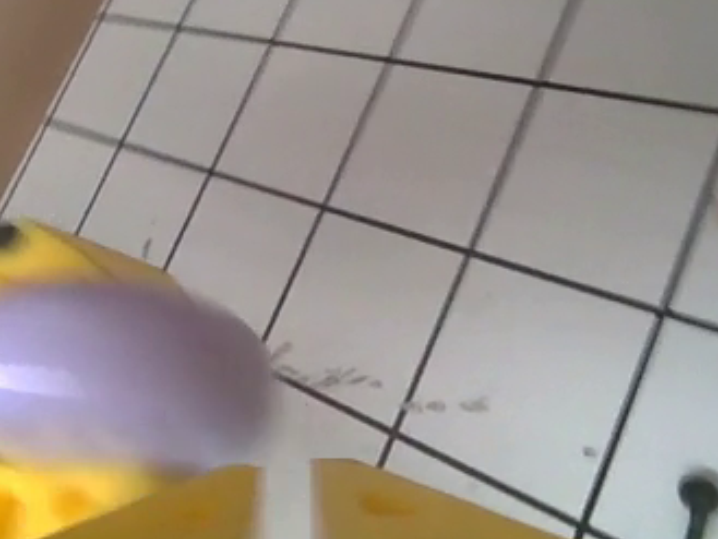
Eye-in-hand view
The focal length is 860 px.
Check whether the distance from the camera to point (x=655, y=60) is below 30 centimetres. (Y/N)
N.

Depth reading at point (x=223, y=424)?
12.2 centimetres.

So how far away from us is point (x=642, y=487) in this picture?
38.6 centimetres.

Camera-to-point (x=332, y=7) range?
56.4 centimetres.

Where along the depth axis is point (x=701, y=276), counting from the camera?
40.0 centimetres.

